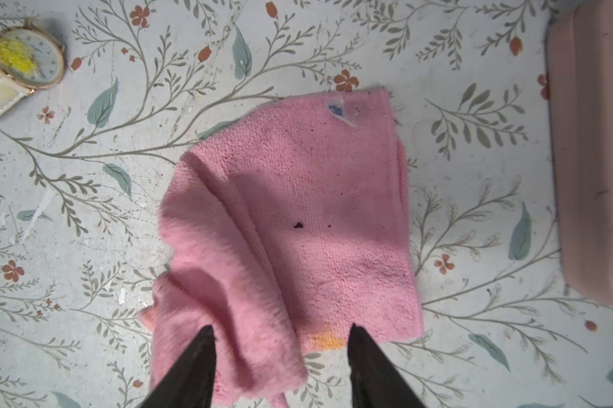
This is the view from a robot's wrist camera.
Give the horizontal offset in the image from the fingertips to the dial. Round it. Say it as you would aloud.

Sixteen centimetres to the left.

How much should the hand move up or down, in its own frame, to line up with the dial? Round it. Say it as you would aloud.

Eight centimetres up.

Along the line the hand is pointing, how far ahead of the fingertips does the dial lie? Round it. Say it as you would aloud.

Eleven centimetres.

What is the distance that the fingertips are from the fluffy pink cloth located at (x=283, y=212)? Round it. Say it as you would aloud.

Eight centimetres.

